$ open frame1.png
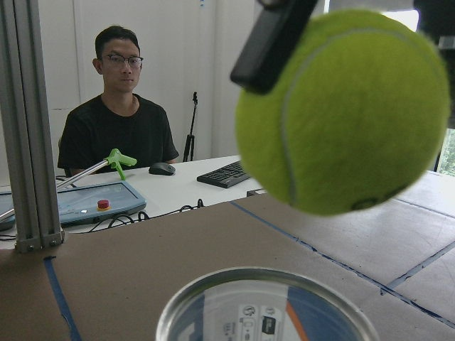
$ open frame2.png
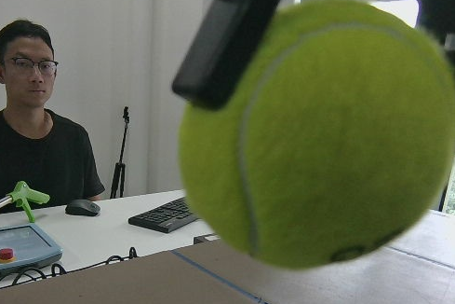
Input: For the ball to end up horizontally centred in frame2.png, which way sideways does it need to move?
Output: Left
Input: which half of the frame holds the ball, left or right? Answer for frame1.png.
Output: Right
